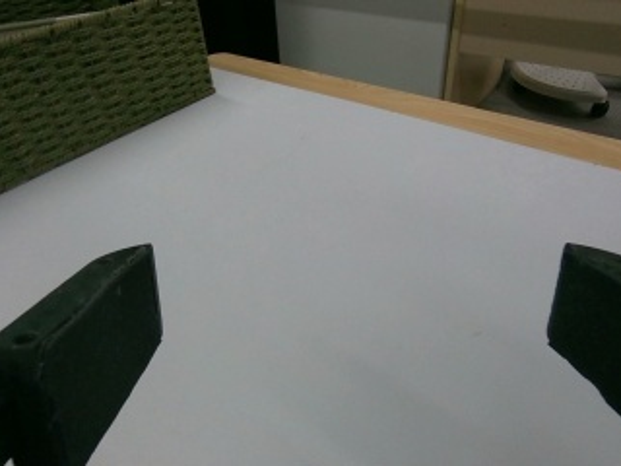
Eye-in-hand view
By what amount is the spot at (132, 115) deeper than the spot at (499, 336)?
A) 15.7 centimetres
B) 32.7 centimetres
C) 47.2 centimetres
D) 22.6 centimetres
D) 22.6 centimetres

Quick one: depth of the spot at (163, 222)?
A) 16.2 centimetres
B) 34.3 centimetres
B) 34.3 centimetres

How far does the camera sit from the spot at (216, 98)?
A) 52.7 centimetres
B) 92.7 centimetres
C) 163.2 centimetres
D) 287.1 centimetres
A) 52.7 centimetres

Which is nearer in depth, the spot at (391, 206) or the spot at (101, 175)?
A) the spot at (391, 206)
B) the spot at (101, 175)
A) the spot at (391, 206)

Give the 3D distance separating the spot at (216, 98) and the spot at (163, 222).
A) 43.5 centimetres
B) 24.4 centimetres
B) 24.4 centimetres

